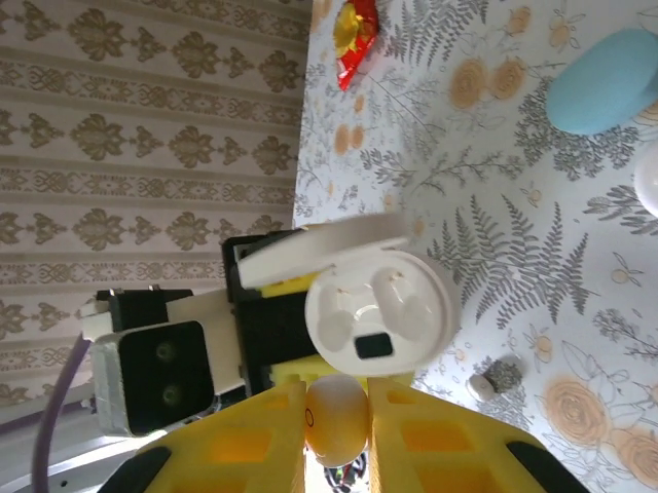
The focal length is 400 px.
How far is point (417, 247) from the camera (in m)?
0.38
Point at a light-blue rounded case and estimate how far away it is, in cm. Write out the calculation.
Location: (607, 67)
Opposite edges: (585, 52), (631, 118)
Size in pixels = sqrt((631 - 585)^2 + (118 - 52)^2) = 80 px
Physical size ≈ 4.4 cm
Distance from the camera = focal length * physical size / size in pixels = 400 * 4.4 / 80 = 22.0 cm
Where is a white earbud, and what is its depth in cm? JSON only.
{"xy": [336, 419], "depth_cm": 8.4}
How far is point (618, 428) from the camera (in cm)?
22.5
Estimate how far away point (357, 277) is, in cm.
13.6
